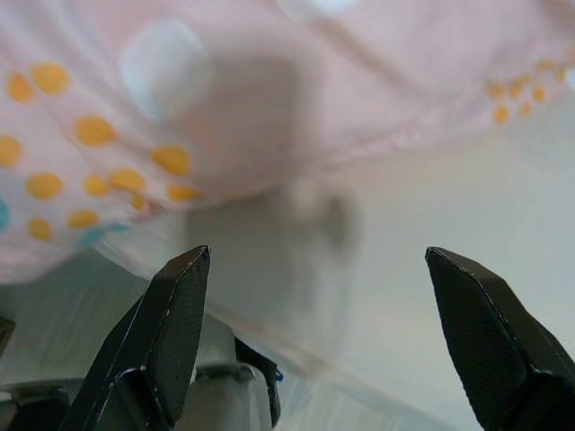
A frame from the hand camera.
**Question:** What is the Euclidean distance between the surface at x=133, y=346 and the surface at x=507, y=384? Reply in plain English.
**Answer:** Estimated: 7.4 centimeters.

**Question:** Say whether the surface at x=507, y=384 sits closer to the lens than the surface at x=448, y=300 does.
**Answer:** yes

**Question:** Work out how far the surface at x=100, y=392 is from the camera's viewpoint. Reply in plain English.
**Answer:** Its depth is about 6.3 centimeters.

**Question:** For this photo, is the surface at x=133, y=346 or the surface at x=325, y=403 closer to the camera? Reply in plain English.
**Answer:** The surface at x=133, y=346 is closest.

